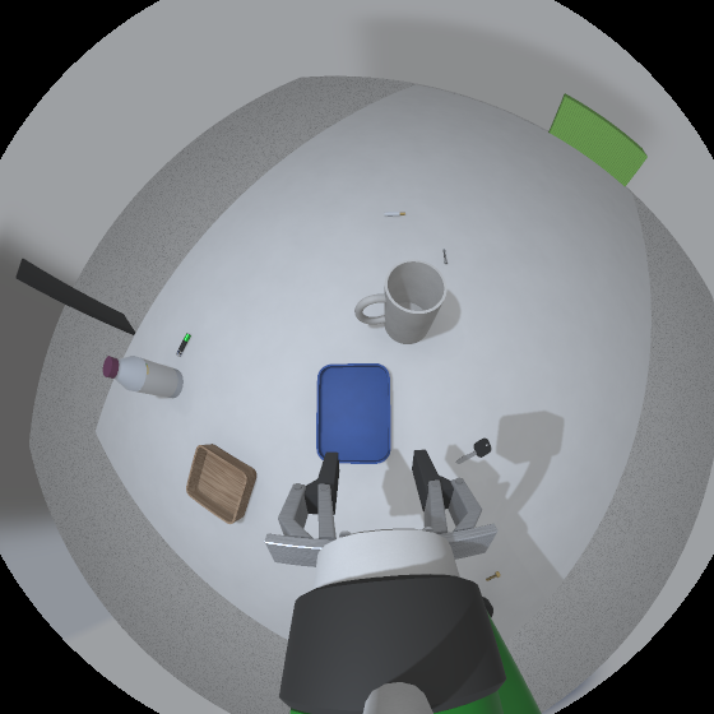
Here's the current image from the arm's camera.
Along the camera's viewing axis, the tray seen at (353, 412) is 332 mm out.
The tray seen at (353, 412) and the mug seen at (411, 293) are 178 mm apart.
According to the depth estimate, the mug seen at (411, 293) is 333 mm from the camera.
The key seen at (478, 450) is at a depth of 302 mm.
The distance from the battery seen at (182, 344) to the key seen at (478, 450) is 504 mm.
